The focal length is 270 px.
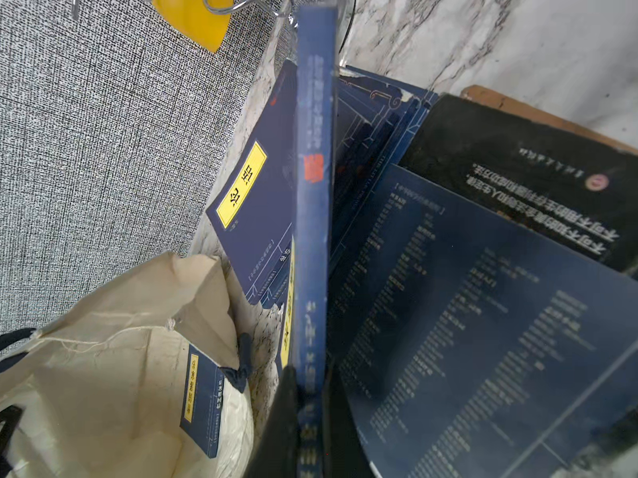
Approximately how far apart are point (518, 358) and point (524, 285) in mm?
28

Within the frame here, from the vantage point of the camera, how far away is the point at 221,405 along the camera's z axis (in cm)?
38.9

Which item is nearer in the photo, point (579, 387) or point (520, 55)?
point (579, 387)

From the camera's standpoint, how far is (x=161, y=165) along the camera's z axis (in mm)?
579

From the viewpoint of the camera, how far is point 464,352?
12.9cm

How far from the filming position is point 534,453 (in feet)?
0.353

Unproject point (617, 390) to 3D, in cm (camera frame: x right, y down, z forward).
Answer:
(10.2, 4.8, 9.6)

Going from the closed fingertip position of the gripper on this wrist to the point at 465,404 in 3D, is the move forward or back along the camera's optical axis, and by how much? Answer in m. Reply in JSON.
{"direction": "forward", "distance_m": 0.029}

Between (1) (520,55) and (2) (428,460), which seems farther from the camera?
(1) (520,55)

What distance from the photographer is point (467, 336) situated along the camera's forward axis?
129 millimetres

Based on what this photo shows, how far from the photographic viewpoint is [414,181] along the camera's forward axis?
0.531 feet

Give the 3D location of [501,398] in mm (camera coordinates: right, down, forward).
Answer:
(77, 62, 117)

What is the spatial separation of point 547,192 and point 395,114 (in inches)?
3.99

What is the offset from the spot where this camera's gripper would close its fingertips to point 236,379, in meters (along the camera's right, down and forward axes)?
(-0.085, 0.089, 0.187)

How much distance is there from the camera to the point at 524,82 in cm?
17.5

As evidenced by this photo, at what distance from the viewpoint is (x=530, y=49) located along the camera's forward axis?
0.174 meters

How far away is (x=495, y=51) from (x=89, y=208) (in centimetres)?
73.3

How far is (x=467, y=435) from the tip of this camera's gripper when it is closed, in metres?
0.081

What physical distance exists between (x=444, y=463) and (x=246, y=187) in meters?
0.255

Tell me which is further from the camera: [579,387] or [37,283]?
[37,283]

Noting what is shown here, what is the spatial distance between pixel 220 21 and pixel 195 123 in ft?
0.846

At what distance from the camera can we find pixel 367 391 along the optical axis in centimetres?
16.1

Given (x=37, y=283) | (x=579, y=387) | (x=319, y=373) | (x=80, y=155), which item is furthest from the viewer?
(x=37, y=283)

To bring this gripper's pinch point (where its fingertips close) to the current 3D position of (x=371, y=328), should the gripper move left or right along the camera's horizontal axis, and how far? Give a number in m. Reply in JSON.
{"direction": "right", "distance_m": 0.034}

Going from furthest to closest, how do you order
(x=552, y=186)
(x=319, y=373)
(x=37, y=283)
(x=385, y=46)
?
(x=37, y=283) > (x=385, y=46) > (x=552, y=186) > (x=319, y=373)

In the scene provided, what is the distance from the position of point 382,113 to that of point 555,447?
0.603ft

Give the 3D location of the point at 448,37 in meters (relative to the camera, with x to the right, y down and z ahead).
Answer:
(0.106, -0.155, 0.220)
